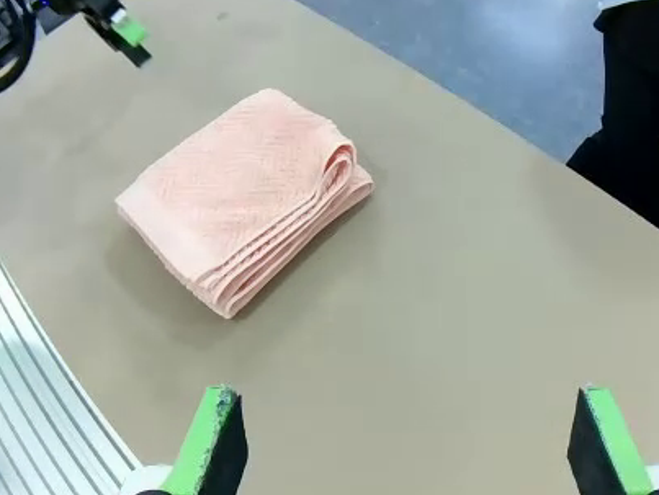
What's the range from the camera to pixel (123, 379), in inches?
Looks like 24.3 inches.
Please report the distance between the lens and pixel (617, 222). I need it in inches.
25.6 inches, roughly.
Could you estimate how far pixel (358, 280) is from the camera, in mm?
Pixel (358, 280) sits about 649 millimetres away.
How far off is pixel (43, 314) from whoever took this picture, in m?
That's 0.669 metres.
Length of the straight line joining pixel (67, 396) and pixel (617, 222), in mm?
Best guess: 766 millimetres.
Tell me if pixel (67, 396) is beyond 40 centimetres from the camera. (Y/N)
Y
